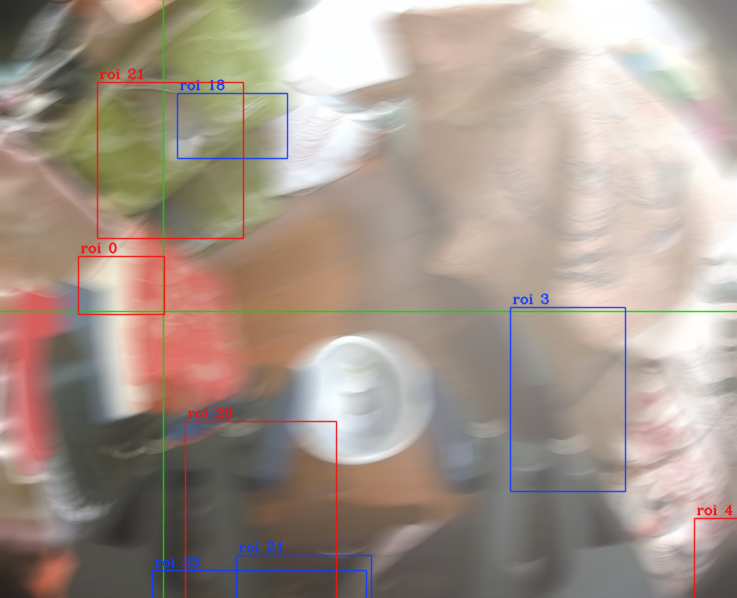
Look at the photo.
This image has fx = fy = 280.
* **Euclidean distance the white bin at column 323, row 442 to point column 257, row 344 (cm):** 33
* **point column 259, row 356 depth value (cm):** 62
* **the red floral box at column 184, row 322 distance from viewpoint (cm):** 46
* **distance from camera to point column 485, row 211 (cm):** 21
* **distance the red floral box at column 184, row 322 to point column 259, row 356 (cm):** 21
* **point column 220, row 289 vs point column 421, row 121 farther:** point column 220, row 289
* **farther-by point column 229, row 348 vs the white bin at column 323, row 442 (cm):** 20
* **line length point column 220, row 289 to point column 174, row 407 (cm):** 39
